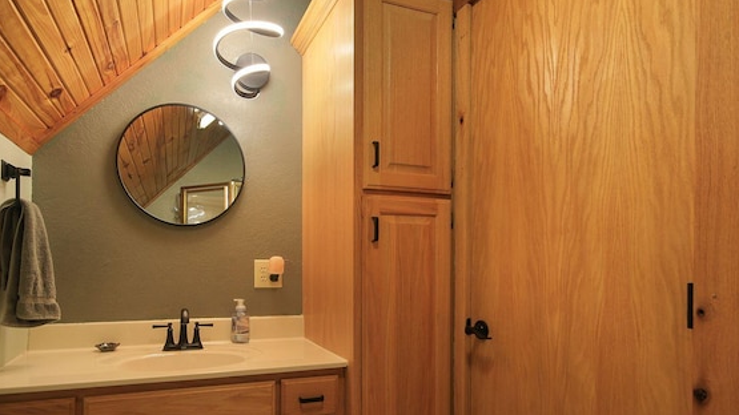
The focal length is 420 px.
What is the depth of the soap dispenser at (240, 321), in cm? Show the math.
Opposite edges: (240, 298), (240, 343)
Physical size ≈ 19.6 cm
Size in the image = 343 − 298 = 45 px
Depth = focal length × physical size / size in the image = 420 × 19.6 / 45 = 182.9 cm
